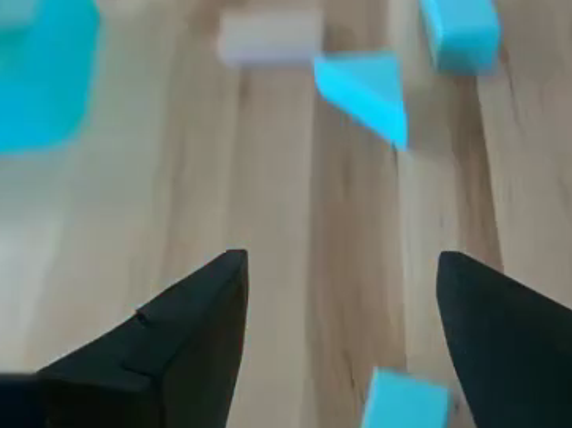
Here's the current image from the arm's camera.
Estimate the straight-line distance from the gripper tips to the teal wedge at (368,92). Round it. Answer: It measures 15 cm.
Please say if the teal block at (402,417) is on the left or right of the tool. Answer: Confirmed: right.
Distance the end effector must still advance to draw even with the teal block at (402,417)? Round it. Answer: Around 6 cm forward.
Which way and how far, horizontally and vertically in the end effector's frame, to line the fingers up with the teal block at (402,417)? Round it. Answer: It's 3 cm right and 10 cm down.
